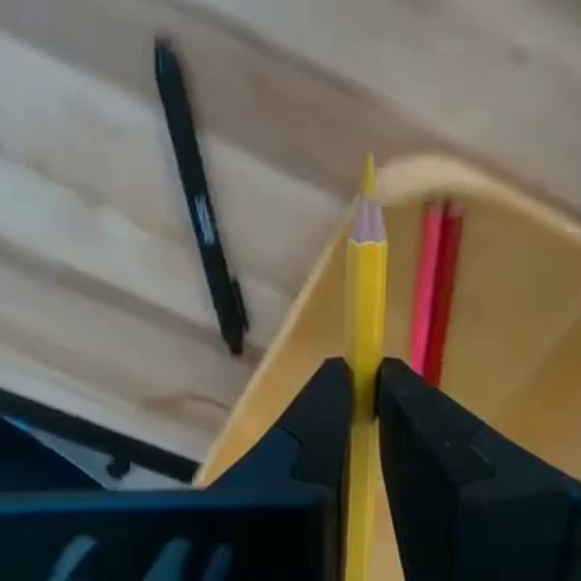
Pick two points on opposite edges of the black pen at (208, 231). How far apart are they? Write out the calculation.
Actual span ≈ 14.5 cm
Opposite edges: (158, 39), (241, 353)
Apparent span = √((241 − 158)² + (353 − 39)²) = 325 px
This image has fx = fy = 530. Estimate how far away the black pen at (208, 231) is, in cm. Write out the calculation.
Depth = focal length × actual span / apparent span = 530 × 14.5 / 325 = 23.6 cm
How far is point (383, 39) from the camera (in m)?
0.19
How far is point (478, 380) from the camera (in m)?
0.26
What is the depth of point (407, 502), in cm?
7.7
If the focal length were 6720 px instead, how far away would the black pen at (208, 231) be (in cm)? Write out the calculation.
Depth = focal length × actual span / apparent span = 6720 × 14.5 / 325 = 299.8 cm
